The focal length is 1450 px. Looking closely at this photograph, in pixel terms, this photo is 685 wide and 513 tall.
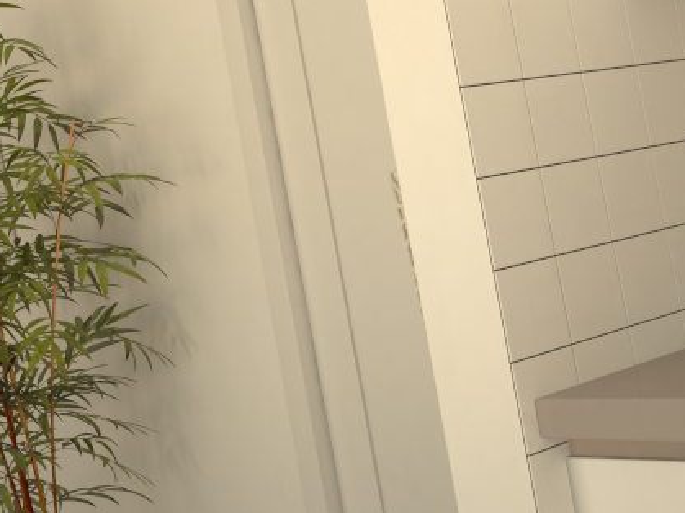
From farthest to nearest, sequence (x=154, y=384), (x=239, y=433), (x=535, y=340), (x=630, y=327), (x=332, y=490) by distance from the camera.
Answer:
(x=154, y=384)
(x=239, y=433)
(x=332, y=490)
(x=630, y=327)
(x=535, y=340)

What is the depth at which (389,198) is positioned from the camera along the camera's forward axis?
2569 mm

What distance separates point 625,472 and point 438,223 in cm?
32

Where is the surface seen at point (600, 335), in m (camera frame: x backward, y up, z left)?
(-1.60, -0.09, -0.28)

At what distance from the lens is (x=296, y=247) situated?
278cm

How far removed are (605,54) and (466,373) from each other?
15.8 inches

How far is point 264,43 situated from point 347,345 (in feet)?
1.95

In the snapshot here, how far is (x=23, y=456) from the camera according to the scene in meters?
2.88

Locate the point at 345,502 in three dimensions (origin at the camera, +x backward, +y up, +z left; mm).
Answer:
(-2794, -464, -6)

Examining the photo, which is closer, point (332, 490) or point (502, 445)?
point (502, 445)

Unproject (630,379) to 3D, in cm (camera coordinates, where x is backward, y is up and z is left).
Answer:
(-153, -13, -30)

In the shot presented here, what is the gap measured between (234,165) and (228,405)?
505 mm

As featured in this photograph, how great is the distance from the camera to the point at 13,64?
3449 millimetres

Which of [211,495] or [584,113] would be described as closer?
[584,113]

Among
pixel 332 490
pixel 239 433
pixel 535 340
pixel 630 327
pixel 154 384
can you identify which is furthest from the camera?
pixel 154 384

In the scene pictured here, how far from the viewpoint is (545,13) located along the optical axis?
5.19ft

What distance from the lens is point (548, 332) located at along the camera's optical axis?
1.54 m

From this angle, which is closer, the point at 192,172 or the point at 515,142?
the point at 515,142

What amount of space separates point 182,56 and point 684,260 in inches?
58.1

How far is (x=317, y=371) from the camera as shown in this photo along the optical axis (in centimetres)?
279

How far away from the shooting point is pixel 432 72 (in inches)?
59.8

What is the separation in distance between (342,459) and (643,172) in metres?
1.26

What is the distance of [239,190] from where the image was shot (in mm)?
2842
